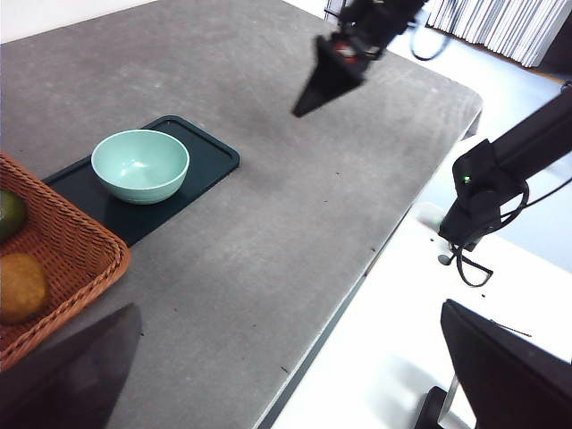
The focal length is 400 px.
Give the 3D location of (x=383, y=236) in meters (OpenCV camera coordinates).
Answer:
(0.135, 0.031, 0.602)

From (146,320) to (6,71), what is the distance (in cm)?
55.7

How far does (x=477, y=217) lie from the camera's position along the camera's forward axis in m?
0.55

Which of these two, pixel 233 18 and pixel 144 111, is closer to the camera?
pixel 144 111

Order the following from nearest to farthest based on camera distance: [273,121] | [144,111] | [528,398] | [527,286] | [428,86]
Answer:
[528,398] → [527,286] → [144,111] → [273,121] → [428,86]

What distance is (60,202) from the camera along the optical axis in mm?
460

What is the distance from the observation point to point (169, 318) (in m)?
0.46

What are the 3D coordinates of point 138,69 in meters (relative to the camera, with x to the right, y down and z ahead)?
(-0.295, -0.280, 0.783)

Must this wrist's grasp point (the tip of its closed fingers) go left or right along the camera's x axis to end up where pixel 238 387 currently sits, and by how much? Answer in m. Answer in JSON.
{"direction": "left", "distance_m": 0.057}

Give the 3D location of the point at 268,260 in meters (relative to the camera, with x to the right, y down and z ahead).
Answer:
(-0.032, 0.060, 0.535)

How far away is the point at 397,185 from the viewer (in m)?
0.69

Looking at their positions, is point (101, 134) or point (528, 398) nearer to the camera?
point (528, 398)

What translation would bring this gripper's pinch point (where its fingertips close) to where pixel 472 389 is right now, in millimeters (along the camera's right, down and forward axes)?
(45, 15, -18)

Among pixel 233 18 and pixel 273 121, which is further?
pixel 233 18

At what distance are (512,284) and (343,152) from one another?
338 millimetres

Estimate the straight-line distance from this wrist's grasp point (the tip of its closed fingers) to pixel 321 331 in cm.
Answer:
37.6

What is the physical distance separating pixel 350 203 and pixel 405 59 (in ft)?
1.88

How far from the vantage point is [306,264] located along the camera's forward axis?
540 mm

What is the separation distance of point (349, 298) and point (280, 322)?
0.10 meters

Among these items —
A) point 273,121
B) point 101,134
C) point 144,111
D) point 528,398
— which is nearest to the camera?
point 528,398

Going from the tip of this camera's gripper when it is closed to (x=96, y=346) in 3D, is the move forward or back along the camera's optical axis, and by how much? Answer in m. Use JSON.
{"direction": "back", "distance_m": 0.025}

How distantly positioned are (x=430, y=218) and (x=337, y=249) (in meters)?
0.18

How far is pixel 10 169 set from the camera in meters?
0.48

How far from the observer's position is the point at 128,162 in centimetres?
58.2

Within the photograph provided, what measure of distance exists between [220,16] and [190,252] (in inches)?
28.37

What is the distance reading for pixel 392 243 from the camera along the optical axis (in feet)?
1.96

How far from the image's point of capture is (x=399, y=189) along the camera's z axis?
0.68m
